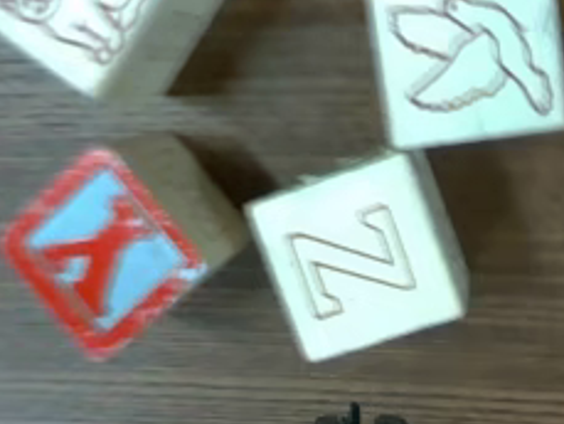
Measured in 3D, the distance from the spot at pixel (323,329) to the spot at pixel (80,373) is 73mm.
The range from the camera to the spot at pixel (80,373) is 189mm.
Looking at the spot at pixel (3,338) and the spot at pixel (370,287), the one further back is the spot at pixel (3,338).
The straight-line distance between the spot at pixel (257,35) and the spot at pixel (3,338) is 92mm.
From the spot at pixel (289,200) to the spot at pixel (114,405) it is 78mm.
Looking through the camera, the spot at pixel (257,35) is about 164mm away.
